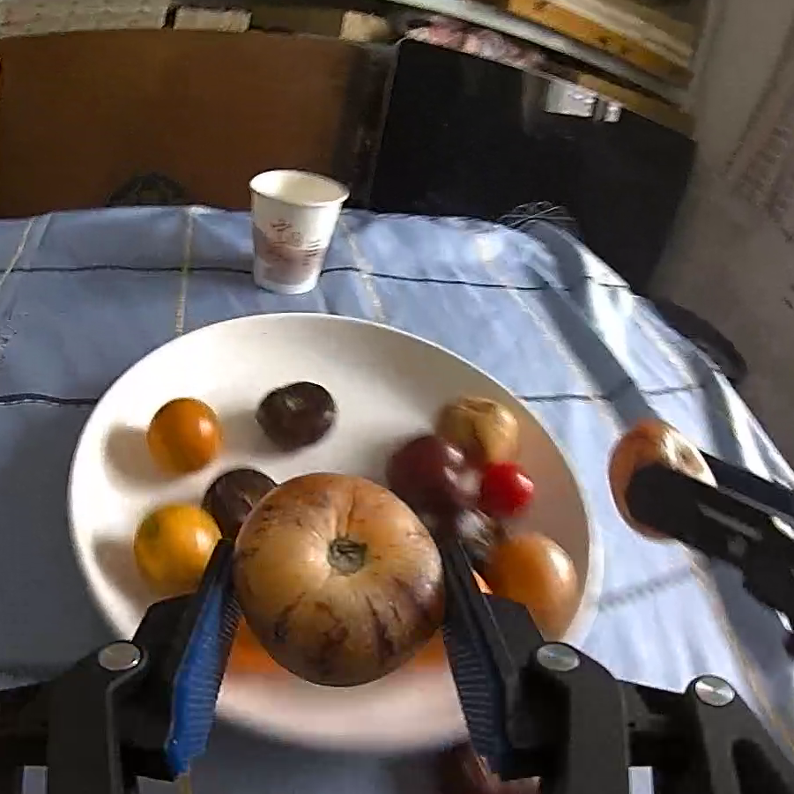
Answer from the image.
gripper opening for the tan striped fruit: 4.2 cm
range the white bowl at pixel (257, 361) to the tan striped fruit at pixel (341, 577): 23.6 cm
